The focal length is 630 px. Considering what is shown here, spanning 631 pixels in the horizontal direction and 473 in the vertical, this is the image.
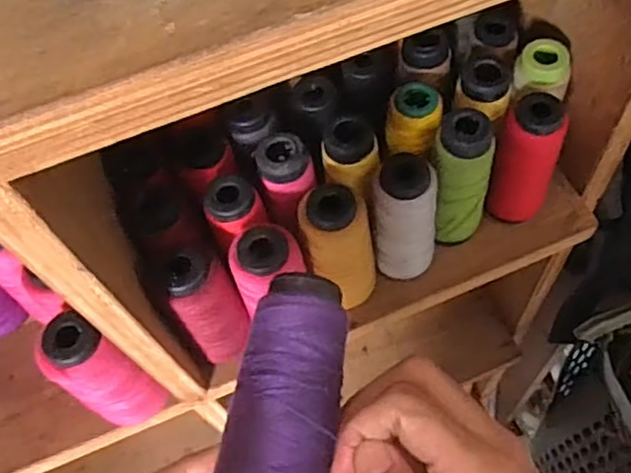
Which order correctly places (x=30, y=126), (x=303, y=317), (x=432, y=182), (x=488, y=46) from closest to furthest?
(x=30, y=126) < (x=303, y=317) < (x=432, y=182) < (x=488, y=46)

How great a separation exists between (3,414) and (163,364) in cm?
15.7

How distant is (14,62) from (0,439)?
329 millimetres

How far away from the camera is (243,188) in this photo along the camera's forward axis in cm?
38.1

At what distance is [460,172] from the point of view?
0.399m

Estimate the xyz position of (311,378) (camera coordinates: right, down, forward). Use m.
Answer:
(-0.002, 0.053, 0.236)

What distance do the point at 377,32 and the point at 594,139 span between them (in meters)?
0.279

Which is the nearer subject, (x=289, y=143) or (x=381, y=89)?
(x=289, y=143)

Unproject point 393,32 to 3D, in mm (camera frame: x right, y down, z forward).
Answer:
(28, -72, 220)

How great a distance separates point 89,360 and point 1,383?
5.77 inches

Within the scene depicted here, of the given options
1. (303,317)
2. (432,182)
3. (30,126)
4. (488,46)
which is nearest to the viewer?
(30,126)

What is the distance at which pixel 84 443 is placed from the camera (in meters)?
0.431

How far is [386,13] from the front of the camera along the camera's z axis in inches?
8.32

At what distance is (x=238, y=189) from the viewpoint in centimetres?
38.1

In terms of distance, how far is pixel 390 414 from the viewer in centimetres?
22.5

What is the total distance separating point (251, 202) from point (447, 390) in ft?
0.606

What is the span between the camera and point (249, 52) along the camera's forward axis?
20.4 cm

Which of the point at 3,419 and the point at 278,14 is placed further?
the point at 3,419

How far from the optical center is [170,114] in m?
0.212

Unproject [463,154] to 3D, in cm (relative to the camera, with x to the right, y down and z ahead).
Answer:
(9.2, -5.1, 38.7)

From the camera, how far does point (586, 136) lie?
44.3 cm

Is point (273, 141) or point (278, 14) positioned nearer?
point (278, 14)

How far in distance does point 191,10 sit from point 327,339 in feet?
0.422
